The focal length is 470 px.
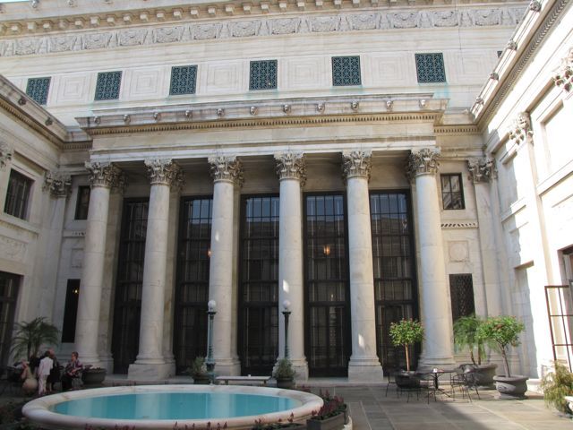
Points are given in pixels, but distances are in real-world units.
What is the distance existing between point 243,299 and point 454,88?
15.6 meters

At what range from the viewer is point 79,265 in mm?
24125

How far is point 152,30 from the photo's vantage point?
2752cm

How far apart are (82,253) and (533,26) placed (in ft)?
73.6

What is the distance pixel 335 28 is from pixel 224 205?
486 inches

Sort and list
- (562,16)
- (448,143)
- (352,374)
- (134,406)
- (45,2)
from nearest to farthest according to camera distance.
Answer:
1. (134,406)
2. (562,16)
3. (352,374)
4. (448,143)
5. (45,2)

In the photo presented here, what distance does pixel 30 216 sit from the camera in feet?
77.0

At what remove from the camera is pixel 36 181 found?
77.7 ft

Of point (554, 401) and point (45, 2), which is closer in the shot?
point (554, 401)

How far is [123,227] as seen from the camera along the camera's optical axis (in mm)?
24859

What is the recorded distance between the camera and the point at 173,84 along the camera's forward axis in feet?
86.1

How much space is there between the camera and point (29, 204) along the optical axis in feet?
76.9

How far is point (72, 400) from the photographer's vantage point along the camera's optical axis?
41.0 ft

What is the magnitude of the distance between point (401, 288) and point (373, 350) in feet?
13.9

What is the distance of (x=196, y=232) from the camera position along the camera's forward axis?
24.6 m

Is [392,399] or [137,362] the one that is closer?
[392,399]

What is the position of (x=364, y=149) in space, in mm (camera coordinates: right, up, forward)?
(3615, 3037, 21500)

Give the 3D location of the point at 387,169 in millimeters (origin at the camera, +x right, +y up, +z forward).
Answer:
(5148, 2311, 23812)

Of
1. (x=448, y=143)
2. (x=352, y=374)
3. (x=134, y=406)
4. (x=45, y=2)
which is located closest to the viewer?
(x=134, y=406)

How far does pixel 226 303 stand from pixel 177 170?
23.8ft

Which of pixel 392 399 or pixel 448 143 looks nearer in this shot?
pixel 392 399

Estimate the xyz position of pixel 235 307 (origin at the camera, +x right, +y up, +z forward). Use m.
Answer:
(-2.52, -4.53, 22.80)

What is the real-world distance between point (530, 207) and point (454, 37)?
1223 cm
